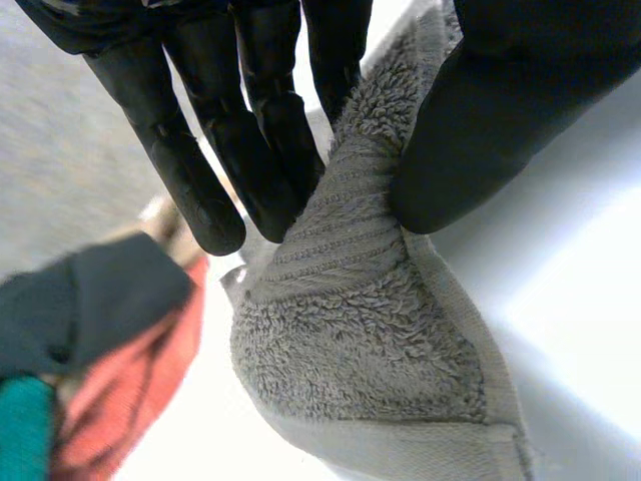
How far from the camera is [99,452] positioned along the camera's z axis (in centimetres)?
30.4

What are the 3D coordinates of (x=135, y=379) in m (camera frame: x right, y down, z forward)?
(-0.151, 0.110, 0.318)

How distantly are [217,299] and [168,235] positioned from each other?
0.14 meters

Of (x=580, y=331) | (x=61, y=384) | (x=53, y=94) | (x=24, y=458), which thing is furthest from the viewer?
(x=53, y=94)

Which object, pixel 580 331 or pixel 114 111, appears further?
pixel 114 111

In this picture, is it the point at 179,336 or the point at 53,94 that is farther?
the point at 53,94

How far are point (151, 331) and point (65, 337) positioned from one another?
0.07 m

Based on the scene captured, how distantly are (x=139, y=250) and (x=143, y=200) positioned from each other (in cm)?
34.5

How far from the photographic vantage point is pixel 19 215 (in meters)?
0.60

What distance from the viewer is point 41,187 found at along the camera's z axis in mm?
609

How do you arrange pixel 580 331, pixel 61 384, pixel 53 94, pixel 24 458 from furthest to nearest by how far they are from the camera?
1. pixel 53 94
2. pixel 61 384
3. pixel 24 458
4. pixel 580 331

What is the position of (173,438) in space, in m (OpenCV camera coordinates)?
(-0.114, 0.151, 0.302)

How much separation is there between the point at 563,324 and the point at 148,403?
1.009 ft

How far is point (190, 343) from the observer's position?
1.138 ft

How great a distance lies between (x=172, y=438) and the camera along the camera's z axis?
30.3 centimetres

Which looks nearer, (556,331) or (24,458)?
(556,331)

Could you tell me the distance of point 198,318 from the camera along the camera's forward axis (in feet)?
1.20

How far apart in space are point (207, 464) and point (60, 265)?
0.784 ft

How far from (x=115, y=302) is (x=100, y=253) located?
0.07 meters

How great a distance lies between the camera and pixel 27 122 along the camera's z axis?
57.8 centimetres

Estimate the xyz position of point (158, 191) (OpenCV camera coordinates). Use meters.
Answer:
(-0.293, -0.094, 0.706)

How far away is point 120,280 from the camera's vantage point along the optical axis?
35.3 centimetres

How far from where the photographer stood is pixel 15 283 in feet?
1.14
